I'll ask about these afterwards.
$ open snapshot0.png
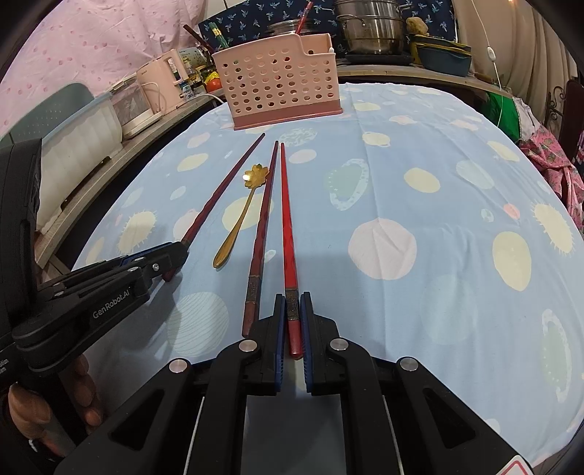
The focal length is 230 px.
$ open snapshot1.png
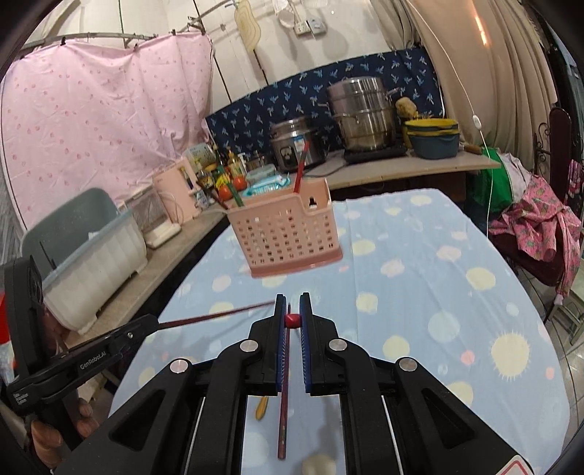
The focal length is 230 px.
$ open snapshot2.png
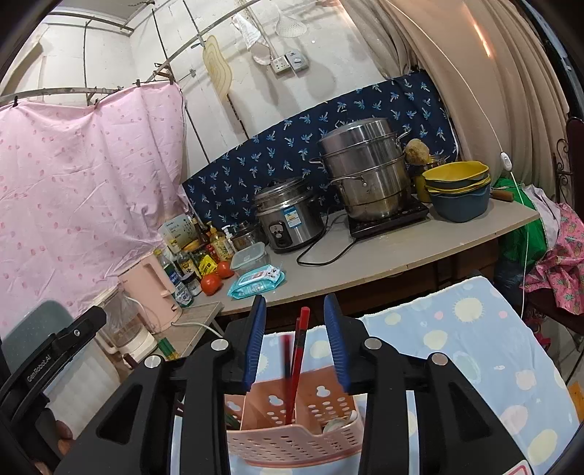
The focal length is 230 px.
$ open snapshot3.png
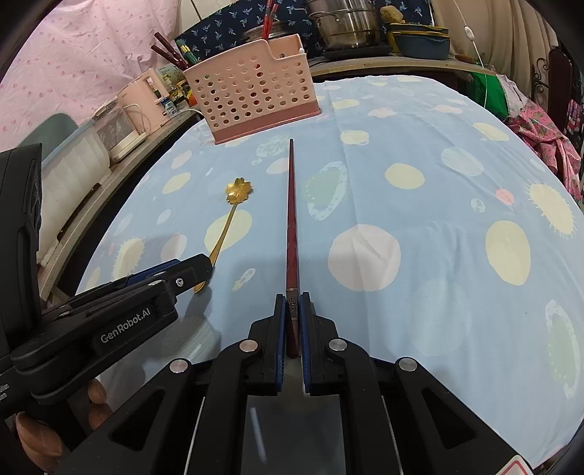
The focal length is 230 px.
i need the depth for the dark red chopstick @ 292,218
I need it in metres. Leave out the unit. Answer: 0.165
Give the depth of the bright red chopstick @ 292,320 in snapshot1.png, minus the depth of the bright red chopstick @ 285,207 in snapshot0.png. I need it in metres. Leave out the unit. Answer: -0.070
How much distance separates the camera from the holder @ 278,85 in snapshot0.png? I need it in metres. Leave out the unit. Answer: 0.285
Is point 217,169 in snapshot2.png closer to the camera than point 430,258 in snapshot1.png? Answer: no
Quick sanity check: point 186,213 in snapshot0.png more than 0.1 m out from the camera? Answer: yes
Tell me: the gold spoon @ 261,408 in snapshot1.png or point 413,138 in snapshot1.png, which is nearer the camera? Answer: gold spoon @ 261,408 in snapshot1.png
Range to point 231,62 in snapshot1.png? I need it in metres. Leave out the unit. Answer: 1.094
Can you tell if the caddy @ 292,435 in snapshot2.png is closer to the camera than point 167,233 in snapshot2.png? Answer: yes
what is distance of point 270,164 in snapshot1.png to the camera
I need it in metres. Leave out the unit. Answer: 1.129
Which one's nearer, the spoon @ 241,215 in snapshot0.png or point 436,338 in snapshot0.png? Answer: point 436,338 in snapshot0.png
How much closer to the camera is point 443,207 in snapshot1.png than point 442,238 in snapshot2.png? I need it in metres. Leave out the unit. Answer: 0.070
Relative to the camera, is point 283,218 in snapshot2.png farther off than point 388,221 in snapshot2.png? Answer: yes
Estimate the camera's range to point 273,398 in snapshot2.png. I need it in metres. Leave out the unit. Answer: 0.224
